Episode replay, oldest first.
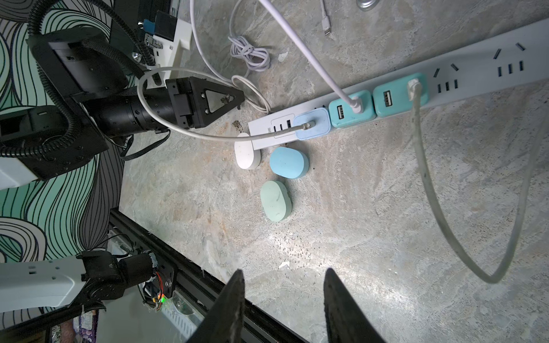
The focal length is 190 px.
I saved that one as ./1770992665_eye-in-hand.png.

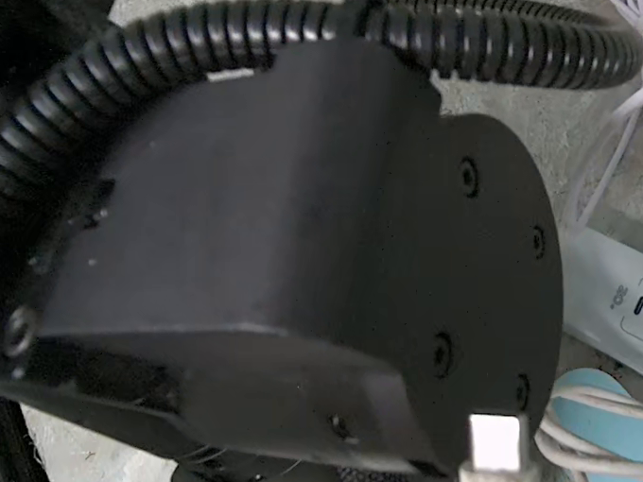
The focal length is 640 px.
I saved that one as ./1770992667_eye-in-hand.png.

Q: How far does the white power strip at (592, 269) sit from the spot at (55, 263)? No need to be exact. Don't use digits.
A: Twenty-three centimetres.
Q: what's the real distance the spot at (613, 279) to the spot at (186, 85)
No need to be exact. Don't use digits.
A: Twenty-three centimetres.
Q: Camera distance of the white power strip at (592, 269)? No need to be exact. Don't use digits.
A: Twenty-seven centimetres.
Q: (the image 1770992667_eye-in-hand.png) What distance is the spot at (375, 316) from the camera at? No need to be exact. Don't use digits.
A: Eight centimetres.
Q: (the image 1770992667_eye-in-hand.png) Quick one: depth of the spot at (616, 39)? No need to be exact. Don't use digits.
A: Nine centimetres.
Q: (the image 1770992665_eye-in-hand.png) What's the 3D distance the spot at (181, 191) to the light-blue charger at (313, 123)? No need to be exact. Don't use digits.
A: Thirty-seven centimetres.
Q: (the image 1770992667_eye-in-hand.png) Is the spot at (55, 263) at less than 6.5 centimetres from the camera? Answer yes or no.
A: No.
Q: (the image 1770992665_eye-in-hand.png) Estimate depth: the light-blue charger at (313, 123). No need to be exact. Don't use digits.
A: Twenty-one centimetres.
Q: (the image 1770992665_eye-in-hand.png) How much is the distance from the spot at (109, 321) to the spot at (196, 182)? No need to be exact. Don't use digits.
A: Fifty-eight centimetres.
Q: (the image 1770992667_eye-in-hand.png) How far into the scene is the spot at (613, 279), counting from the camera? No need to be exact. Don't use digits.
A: Twenty-seven centimetres.
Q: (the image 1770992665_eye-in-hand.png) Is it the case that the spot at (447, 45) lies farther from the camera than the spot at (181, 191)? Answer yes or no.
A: No.
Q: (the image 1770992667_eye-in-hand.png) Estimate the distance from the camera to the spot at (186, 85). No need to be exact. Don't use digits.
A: Ten centimetres.
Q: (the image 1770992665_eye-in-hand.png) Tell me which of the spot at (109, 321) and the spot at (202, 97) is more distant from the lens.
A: The spot at (109, 321).
